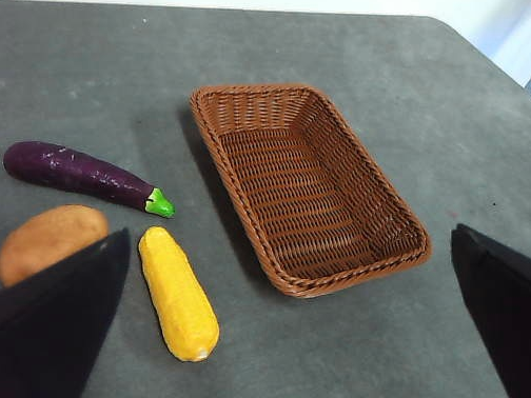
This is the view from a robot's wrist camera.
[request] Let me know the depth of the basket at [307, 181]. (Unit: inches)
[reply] Roughly 23.8 in from the viewpoint.
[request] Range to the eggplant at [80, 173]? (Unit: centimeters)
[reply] It's 47.2 cm away.
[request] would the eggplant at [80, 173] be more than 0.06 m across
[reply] No.
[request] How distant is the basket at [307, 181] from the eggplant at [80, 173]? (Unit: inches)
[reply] 10.4 in
